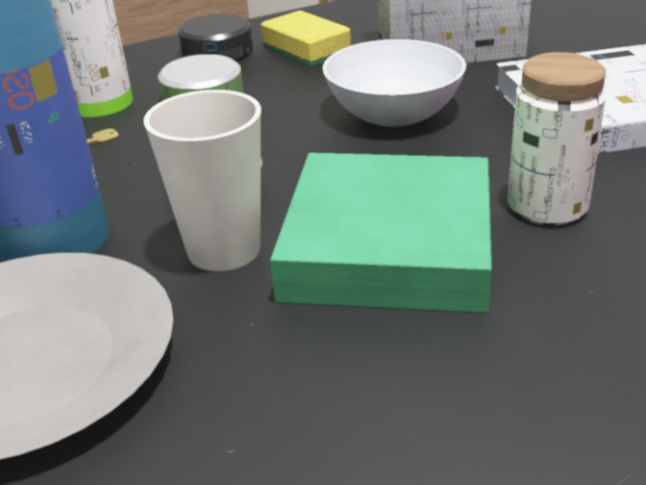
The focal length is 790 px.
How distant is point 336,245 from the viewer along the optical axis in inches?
21.27

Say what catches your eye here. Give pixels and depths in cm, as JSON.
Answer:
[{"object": "plate", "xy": [36, 351], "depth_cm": 52.1}, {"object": "can", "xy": [200, 75], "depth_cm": 81.0}, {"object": "bowl", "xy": [394, 76], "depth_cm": 82.5}]

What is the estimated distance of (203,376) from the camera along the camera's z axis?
0.497m

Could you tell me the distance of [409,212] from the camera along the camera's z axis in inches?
22.44

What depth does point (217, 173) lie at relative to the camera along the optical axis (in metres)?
0.533

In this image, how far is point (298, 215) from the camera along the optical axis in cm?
57.6

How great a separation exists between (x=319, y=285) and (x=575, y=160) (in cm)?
21.1

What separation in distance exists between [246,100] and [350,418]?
0.789 ft

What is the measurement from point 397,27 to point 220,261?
1.310 feet

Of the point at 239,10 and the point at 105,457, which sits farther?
the point at 239,10

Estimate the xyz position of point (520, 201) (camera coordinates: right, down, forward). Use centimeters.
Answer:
(15.4, -3.2, 61.0)

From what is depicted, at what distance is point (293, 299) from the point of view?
21.62 inches

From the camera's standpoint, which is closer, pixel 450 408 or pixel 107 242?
pixel 450 408

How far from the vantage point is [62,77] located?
555 millimetres

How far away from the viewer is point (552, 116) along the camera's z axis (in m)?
0.556

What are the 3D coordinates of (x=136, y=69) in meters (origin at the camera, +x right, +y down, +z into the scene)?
(-0.217, -0.201, 0.926)

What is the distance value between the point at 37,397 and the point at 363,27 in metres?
0.676

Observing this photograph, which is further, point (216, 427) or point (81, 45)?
point (81, 45)
